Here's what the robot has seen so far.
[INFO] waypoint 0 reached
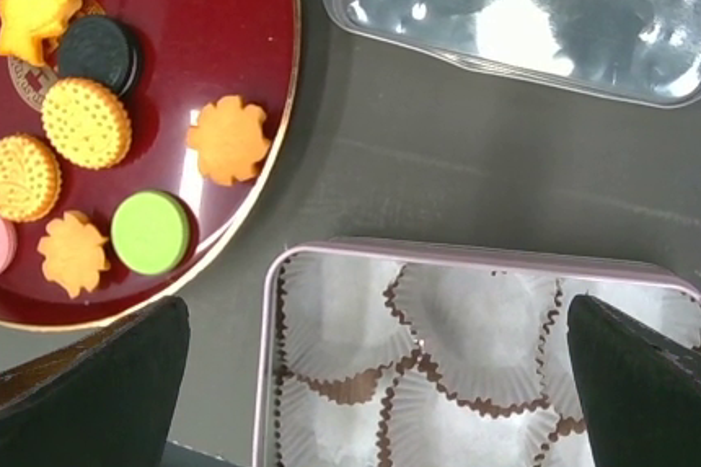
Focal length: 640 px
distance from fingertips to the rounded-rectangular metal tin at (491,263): 11.7 centimetres
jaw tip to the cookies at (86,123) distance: 24.6 centimetres
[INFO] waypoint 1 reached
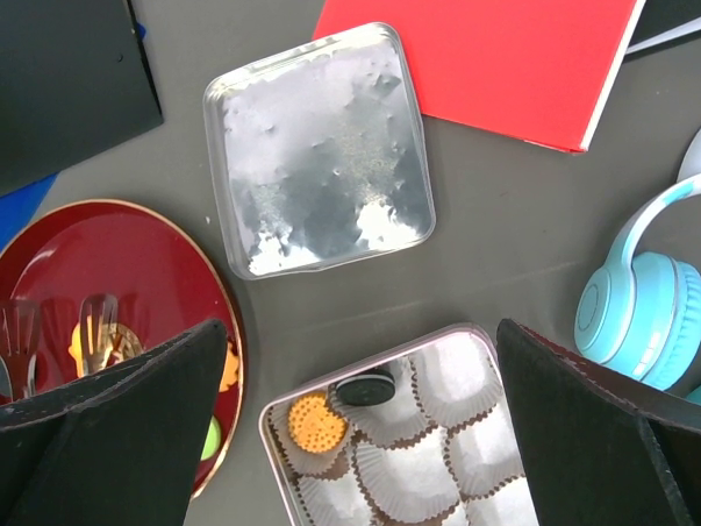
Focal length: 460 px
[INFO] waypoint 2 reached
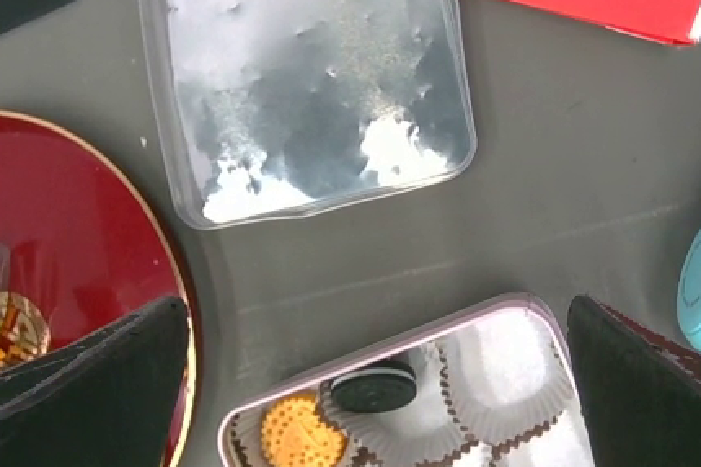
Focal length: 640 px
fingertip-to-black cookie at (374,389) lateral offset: 0.6 centimetres to the left
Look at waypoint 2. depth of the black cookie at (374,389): 33.0 centimetres
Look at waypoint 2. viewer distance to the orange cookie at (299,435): 35.8 centimetres
